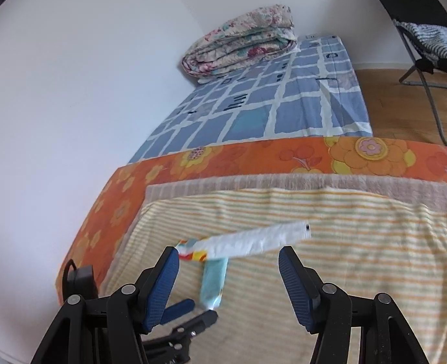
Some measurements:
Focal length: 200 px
Compute the depth of the orange flowered sheet @ (266, 158) in camera coordinates. -> Approx. 36.9 cm.
Is the blue checked bedspread @ (266, 106) nearer to the point the photo was taken from than the towel @ (363, 258)? Write 1 for yes and 0 for no. -> 0
Which of these is closer to the viewer: the spot at (212, 317) or the wrapper @ (256, 241)? -> The spot at (212, 317).
Need the closer of the spot at (245, 203) and the folded quilt @ (243, 44) to the camera. -> The spot at (245, 203).
Straight-line distance, the wrapper @ (256, 241) to the spot at (245, 203)? -> Approx. 7.8 cm.
Next, the distance between the orange flowered sheet @ (266, 158) and the folded quilt @ (243, 44). -> Approx. 93.0 cm.
